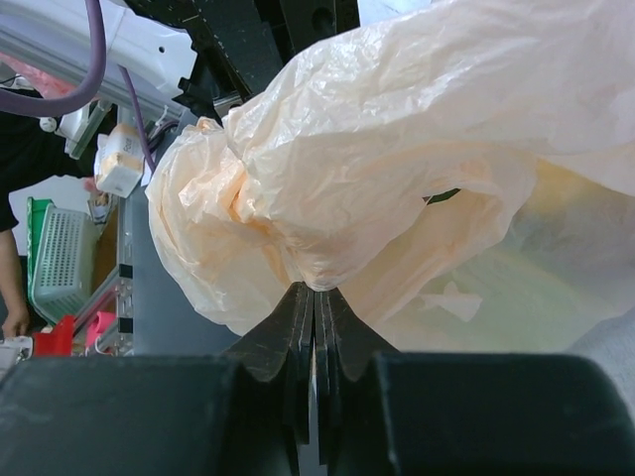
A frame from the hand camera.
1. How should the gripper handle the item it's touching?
Pinch a fold gently and lift slowly so the thin plastic doesn't tear.
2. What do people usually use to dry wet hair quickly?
A hair dryer
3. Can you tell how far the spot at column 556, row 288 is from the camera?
10.1 inches
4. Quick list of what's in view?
Plastic bag, black gripper, purple cable, green and white baskets, person's arm
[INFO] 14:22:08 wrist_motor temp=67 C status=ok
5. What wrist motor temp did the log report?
67 C
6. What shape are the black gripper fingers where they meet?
They taper inward to a narrow tip.
